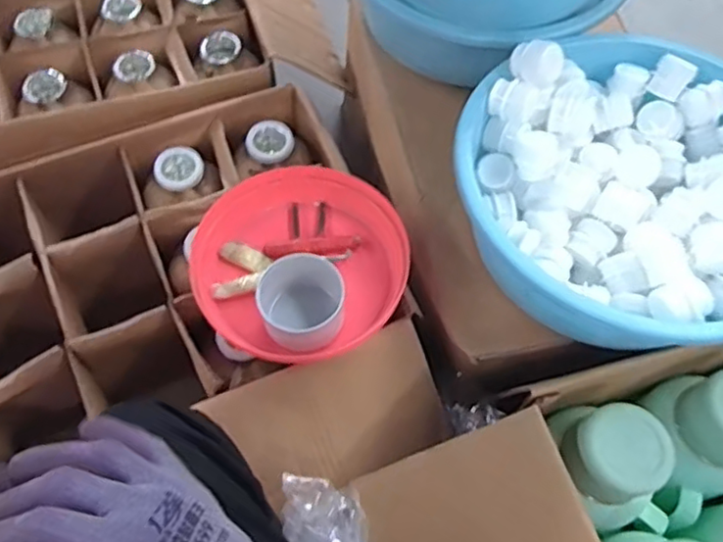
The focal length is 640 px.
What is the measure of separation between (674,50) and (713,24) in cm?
80.2

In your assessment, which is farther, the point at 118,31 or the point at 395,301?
the point at 118,31

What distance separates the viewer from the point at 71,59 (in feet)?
2.889

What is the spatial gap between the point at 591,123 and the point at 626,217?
117 millimetres

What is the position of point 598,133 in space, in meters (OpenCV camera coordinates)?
(0.260, -0.151, 0.721)

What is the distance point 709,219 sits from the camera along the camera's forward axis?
648 millimetres

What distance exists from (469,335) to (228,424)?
269 millimetres

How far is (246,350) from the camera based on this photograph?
660 mm

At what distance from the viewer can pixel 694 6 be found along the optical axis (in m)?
1.370

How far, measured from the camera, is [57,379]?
67.5cm

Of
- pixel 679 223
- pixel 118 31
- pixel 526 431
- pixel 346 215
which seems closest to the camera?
pixel 526 431

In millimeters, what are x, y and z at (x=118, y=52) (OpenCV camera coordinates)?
(-336, -301, 878)

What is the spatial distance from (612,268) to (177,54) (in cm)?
62.6

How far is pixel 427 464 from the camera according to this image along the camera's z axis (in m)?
0.620

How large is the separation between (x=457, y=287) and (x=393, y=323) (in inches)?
3.59

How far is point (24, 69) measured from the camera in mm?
850

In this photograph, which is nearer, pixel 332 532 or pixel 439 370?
pixel 332 532

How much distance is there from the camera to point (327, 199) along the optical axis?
2.482 ft

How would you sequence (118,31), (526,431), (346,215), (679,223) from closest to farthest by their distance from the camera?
1. (526,431)
2. (679,223)
3. (346,215)
4. (118,31)

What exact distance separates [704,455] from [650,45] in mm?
439

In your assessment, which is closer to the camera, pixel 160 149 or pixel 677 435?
pixel 677 435

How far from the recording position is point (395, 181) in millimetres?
787

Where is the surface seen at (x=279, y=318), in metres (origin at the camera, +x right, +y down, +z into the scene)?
(-0.088, 0.051, 0.685)
